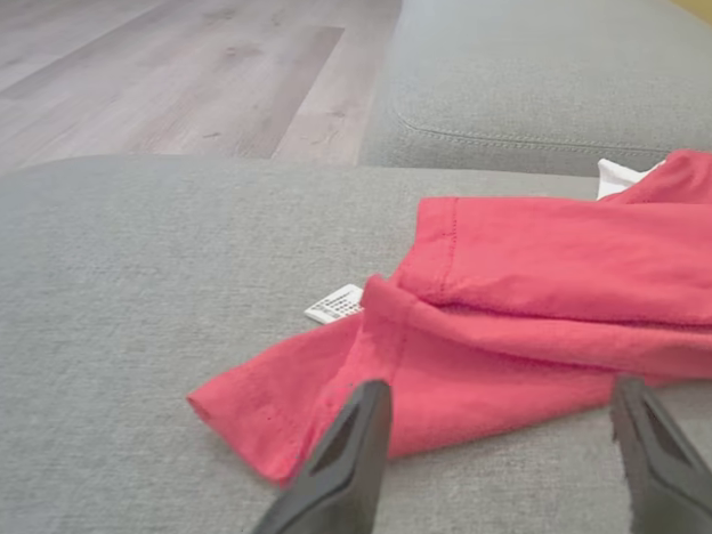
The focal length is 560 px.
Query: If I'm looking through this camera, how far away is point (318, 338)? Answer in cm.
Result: About 19.6 centimetres.
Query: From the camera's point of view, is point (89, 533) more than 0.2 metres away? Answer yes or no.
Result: No.
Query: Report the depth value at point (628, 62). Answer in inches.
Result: About 23.4 inches.
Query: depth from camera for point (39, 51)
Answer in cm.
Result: About 193.8 centimetres.
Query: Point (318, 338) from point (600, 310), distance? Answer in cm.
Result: About 10.1 centimetres.
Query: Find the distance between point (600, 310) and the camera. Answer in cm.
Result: About 19.2 centimetres.
